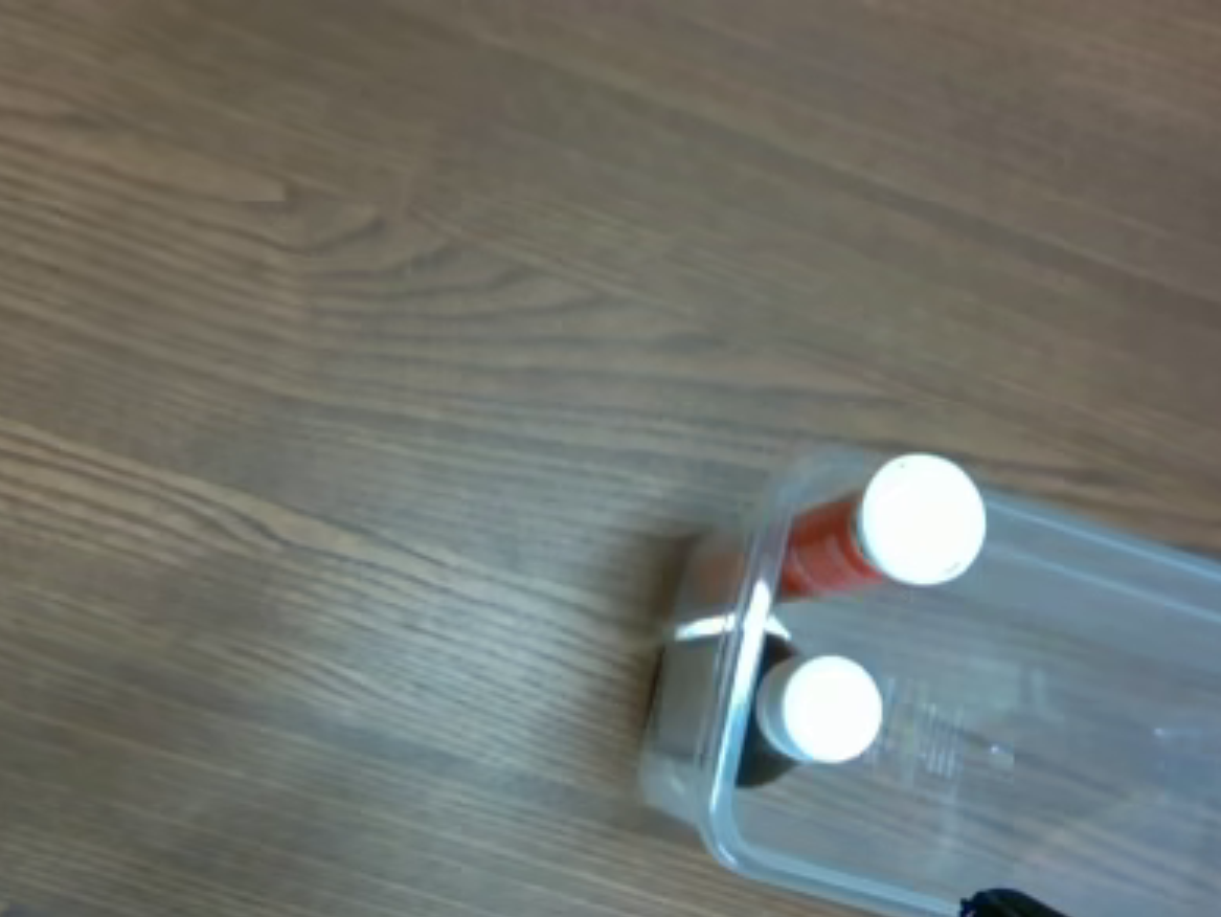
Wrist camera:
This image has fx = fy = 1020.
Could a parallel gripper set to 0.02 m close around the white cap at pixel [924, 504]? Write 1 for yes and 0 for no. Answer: 0
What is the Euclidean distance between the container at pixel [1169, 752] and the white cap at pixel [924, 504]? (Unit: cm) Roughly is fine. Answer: 26 cm
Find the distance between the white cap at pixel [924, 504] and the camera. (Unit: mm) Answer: 267 mm
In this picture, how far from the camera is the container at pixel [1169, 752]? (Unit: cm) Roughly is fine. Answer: 43 cm
